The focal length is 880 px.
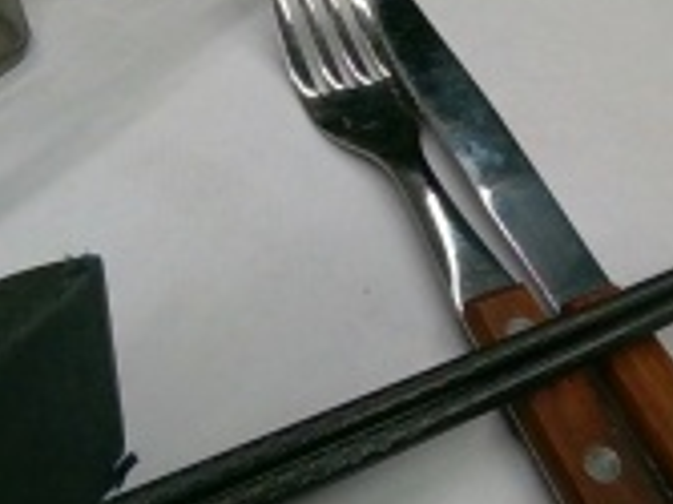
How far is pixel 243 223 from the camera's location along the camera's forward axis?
0.178 meters

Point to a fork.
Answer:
[364,98]

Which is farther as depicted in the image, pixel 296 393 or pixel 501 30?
pixel 501 30

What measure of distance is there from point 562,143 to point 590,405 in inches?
2.83

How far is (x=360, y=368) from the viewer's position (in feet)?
0.518

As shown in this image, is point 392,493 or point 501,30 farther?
point 501,30

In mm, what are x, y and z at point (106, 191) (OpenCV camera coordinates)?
(-45, -12, 183)

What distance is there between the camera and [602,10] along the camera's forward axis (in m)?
0.222

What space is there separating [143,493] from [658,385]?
0.275ft

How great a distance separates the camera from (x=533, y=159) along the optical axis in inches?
7.45

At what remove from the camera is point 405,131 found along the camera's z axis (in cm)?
18.7

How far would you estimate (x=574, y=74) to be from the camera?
0.677 ft

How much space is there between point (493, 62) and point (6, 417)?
16.1cm

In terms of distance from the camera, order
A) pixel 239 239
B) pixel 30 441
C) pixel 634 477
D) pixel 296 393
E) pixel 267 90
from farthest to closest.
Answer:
pixel 267 90
pixel 239 239
pixel 296 393
pixel 634 477
pixel 30 441

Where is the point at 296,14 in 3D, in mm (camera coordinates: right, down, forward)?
(-9, -55, 205)

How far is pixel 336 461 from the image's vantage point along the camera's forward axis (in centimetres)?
13.7

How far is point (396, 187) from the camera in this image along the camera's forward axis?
183 millimetres

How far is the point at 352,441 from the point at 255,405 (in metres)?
0.023
